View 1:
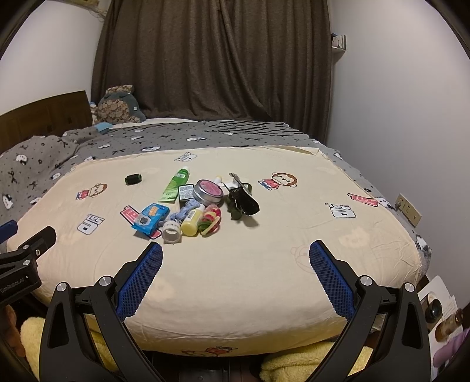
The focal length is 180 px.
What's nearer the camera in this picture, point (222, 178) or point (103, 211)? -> point (103, 211)
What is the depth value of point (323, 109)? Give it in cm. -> 159.2
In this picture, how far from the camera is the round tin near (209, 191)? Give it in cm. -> 39.0
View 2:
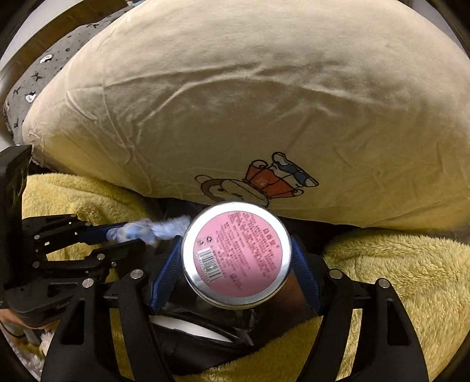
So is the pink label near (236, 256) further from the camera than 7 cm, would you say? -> Yep
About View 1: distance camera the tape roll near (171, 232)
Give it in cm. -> 29.5
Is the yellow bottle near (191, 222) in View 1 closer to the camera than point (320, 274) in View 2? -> Nope
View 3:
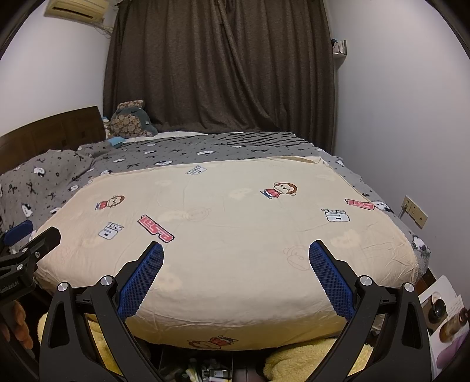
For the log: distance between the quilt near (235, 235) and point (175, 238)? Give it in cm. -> 13.4
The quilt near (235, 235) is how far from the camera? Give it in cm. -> 39.0
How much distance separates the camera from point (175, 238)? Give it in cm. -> 38.4
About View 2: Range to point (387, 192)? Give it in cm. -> 10.6
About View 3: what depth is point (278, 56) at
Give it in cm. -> 139.5
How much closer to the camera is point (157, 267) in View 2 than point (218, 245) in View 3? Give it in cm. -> 28.4
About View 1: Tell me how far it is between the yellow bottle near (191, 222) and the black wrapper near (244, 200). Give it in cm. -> 10.4
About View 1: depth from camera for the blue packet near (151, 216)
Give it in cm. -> 33.2
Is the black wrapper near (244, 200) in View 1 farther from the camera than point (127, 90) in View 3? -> Nope
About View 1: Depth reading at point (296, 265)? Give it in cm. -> 26.4
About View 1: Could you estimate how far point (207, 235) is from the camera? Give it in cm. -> 32.6
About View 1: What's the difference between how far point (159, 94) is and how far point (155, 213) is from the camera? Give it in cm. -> 114.9
